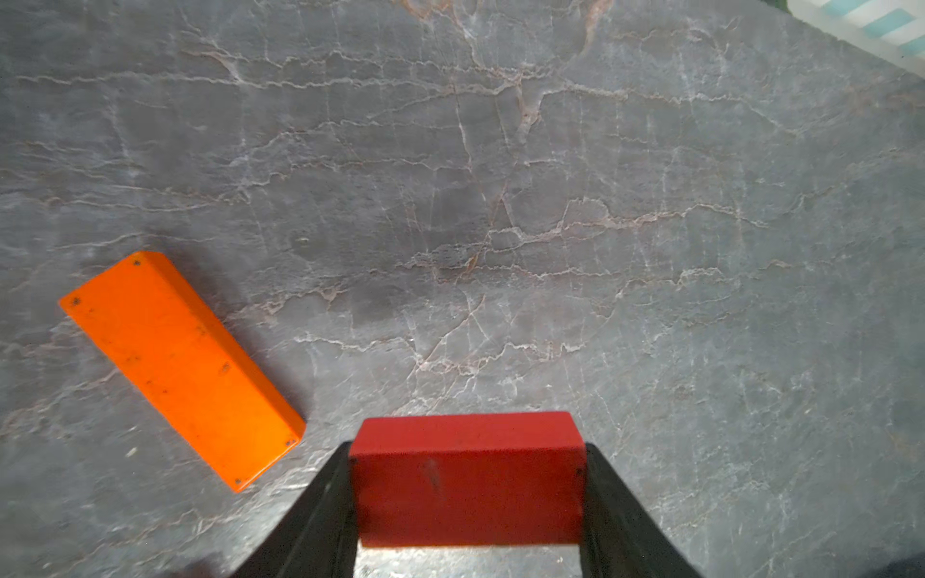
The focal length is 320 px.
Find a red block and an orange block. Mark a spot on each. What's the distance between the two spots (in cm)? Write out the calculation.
Red block: pixel (457, 480), depth: about 7.7 cm
Orange block: pixel (136, 308), depth: about 11.7 cm
Gap across the image: about 12.3 cm
Depth gap = 11.7 - 7.7 = 4.0 cm
Straight-line distance = sqrt(gap across the image^2 + depth gap^2) = sqrt(12.3^2 + 4.0^2) = 12.9 cm
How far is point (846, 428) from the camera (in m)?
0.263
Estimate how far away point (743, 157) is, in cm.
22.3
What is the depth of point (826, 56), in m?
0.250
